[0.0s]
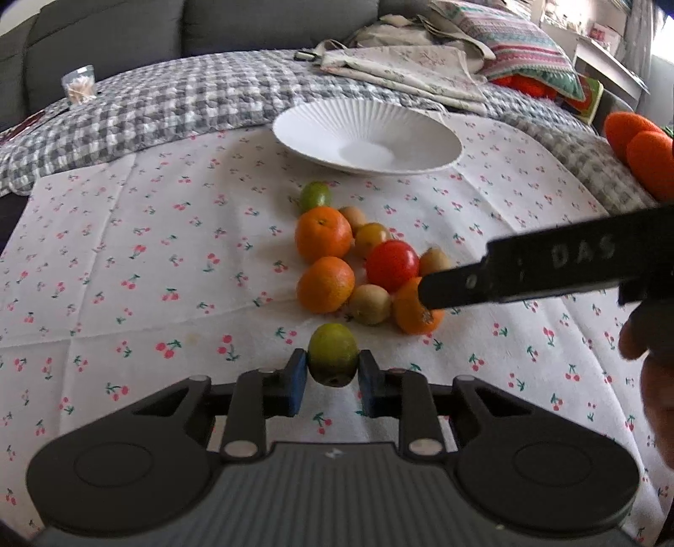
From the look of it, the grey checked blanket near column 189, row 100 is 360 mm from the camera.
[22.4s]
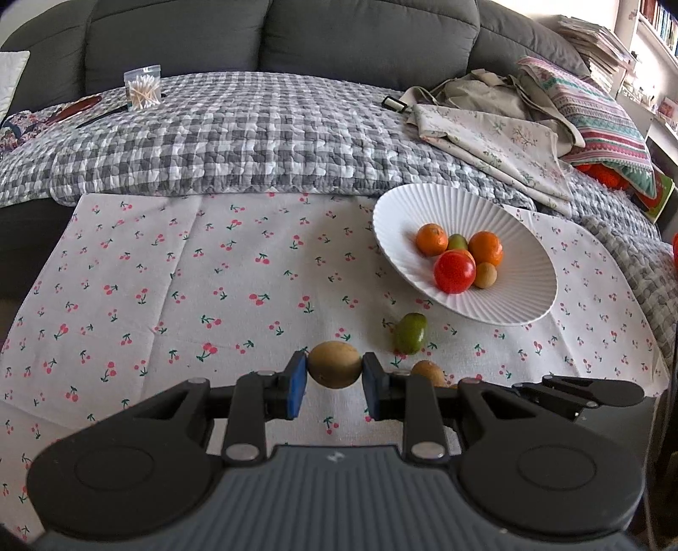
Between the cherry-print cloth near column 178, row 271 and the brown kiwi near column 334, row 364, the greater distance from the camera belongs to the cherry-print cloth.
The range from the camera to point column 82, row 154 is 315 mm.
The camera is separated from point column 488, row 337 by 271 mm.
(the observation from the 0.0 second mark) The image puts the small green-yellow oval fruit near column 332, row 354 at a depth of 142 mm.
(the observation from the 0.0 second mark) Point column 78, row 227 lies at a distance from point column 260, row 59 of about 572 mm.
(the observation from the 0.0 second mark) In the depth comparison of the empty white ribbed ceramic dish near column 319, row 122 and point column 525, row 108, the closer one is the empty white ribbed ceramic dish near column 319, row 122.
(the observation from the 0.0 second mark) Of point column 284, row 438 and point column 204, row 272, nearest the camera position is point column 284, row 438.
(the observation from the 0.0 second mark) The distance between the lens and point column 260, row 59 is 581 mm.
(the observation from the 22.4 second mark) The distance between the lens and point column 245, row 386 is 92 mm.
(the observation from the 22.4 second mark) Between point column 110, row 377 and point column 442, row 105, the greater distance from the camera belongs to point column 442, row 105.
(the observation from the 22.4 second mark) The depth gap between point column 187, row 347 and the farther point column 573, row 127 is 230 mm.
